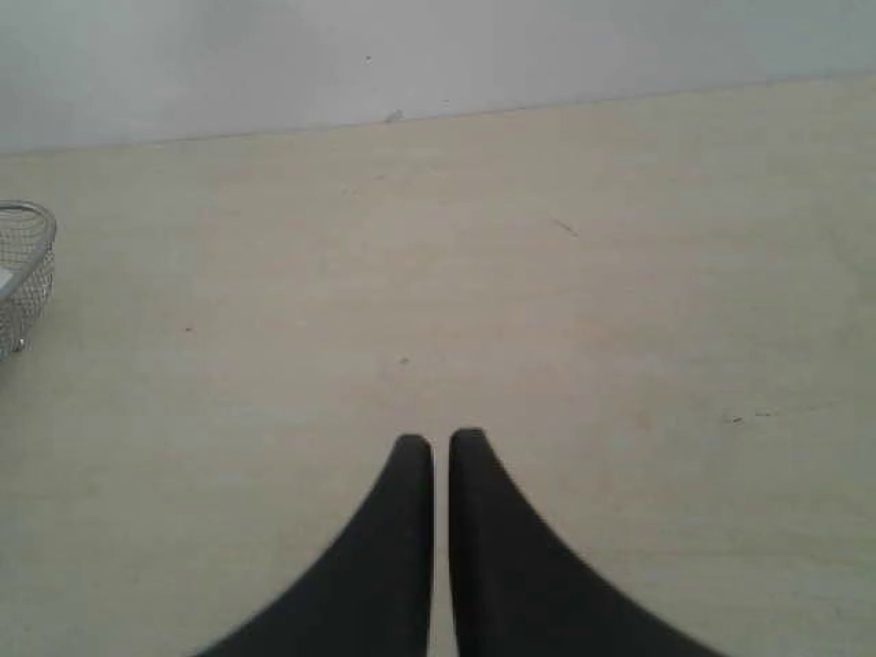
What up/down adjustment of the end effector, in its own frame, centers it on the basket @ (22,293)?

Down: 82mm.

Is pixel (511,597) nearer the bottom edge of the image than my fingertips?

Yes.

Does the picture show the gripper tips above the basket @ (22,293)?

No.

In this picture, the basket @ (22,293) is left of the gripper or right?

Left.

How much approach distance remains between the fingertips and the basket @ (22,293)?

328mm.

